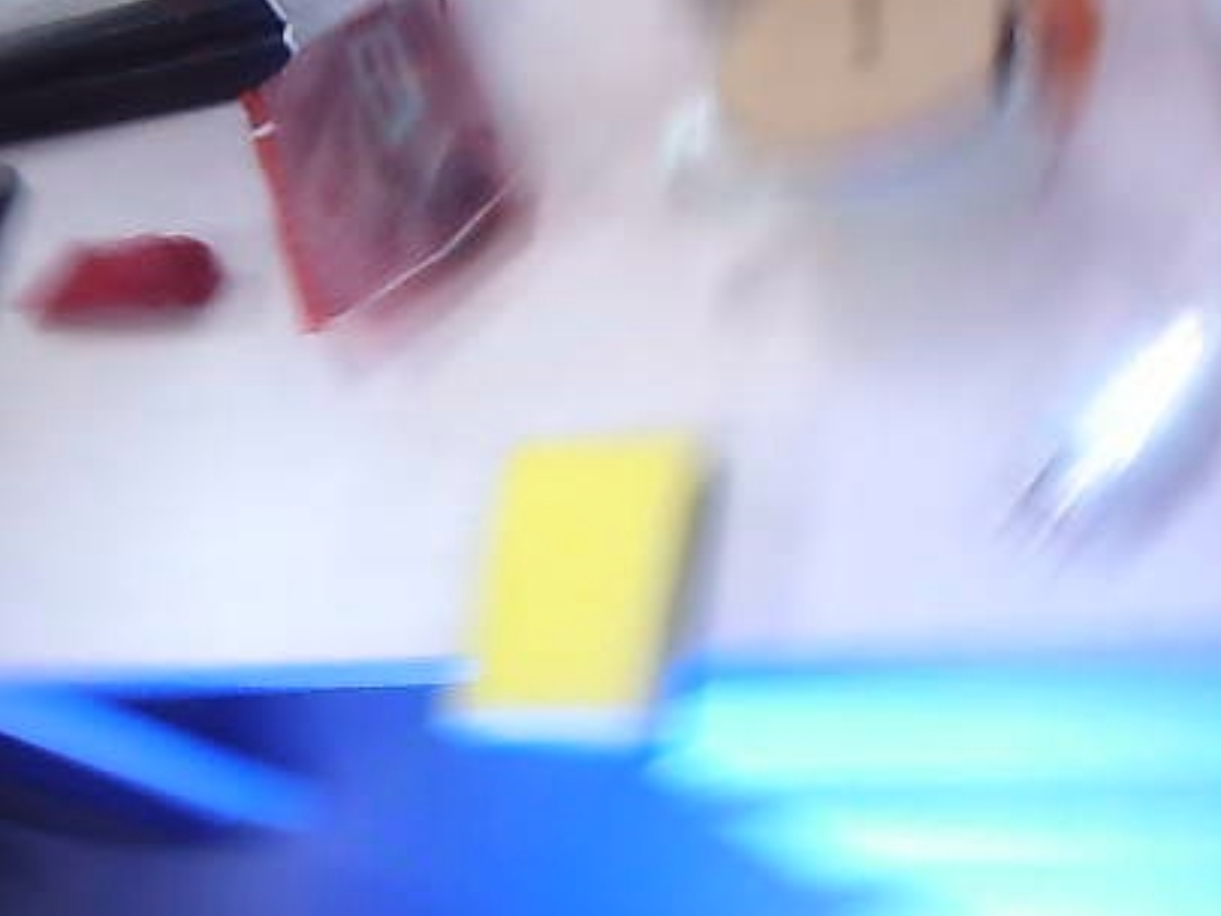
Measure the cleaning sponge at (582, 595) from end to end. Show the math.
Actual size: about 10.3 cm
Endpoints: (550, 741), (618, 435)
Apparent size = sqrt((618 - 550)^2 + (741 - 435)^2) = 313 px
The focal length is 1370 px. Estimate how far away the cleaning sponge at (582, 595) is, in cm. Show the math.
Distance from the camera = focal length * actual size / apparent size = 1370 * 10.3 / 313 = 45.1 cm
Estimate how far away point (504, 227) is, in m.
0.58
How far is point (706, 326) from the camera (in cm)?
50.5
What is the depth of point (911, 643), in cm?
40.8
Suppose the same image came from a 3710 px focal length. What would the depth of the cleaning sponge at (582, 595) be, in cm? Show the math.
Distance from the camera = focal length * actual size / apparent size = 3710 * 10.3 / 313 = 122.1 cm
